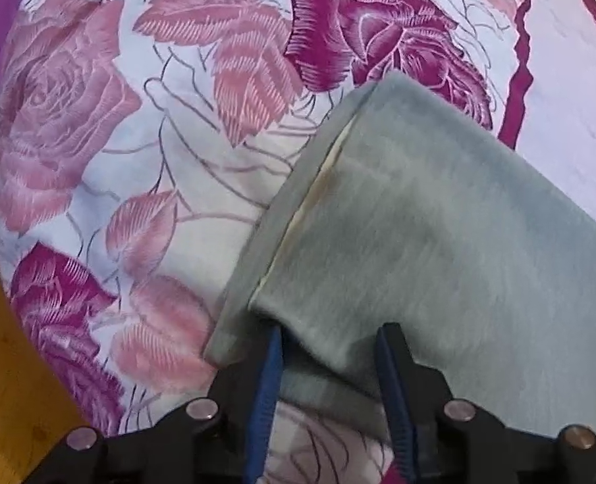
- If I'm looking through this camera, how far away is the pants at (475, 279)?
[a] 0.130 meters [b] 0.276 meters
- [a]
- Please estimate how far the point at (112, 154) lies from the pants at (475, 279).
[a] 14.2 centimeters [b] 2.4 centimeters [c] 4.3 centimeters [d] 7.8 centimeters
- [a]
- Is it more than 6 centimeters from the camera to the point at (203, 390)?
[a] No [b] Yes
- [b]
